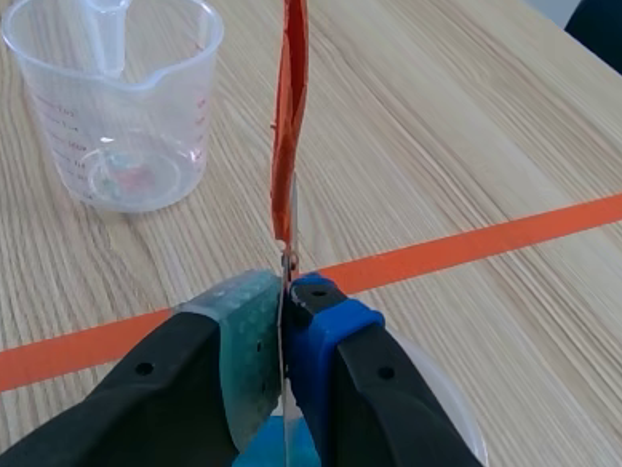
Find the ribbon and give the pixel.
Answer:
(290,82)

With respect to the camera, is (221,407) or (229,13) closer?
(221,407)

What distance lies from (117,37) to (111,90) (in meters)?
0.076

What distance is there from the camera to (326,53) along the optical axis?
1.549 feet

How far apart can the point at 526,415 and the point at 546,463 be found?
0.075 ft

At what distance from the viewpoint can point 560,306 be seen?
317 millimetres

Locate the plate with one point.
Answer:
(290,432)

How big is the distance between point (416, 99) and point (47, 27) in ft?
0.780

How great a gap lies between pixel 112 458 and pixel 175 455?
0.054ft

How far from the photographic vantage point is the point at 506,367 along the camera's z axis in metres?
0.287

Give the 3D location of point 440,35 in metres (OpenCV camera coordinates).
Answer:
(0.105, -0.158, 0.512)

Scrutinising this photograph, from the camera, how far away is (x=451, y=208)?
36.3 cm

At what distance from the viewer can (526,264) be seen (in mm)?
336

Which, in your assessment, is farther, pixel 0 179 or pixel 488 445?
pixel 0 179

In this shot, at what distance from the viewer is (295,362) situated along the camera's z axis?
0.367 feet

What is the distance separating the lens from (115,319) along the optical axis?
0.286m

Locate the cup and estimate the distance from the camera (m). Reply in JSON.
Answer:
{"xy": [119, 87], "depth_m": 0.266}

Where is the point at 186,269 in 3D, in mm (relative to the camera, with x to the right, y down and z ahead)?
(-61, 18, 312)

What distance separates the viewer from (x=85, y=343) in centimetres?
27.5

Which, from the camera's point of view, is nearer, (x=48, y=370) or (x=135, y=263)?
(x=48, y=370)
